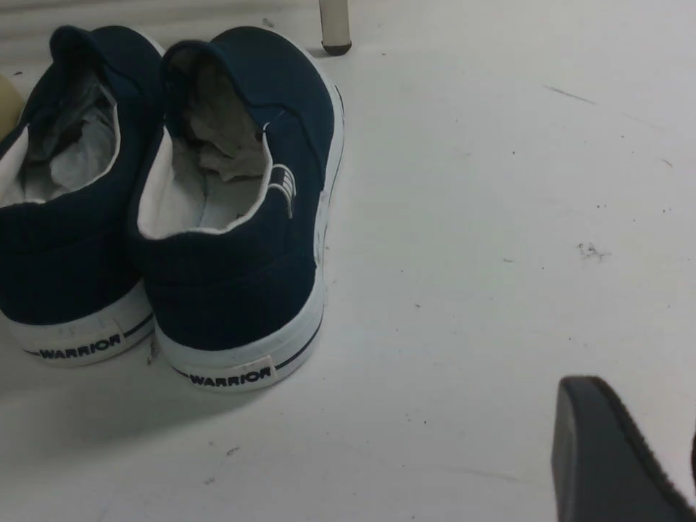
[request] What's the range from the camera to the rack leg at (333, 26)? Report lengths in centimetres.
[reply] ~51.4cm
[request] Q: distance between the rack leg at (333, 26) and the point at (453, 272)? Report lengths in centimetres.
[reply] ~26.6cm
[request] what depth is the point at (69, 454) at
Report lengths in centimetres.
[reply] ~29.0cm
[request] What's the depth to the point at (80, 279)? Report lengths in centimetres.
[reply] ~29.5cm
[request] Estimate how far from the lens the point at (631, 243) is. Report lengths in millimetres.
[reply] ~334mm
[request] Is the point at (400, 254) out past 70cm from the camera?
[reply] no
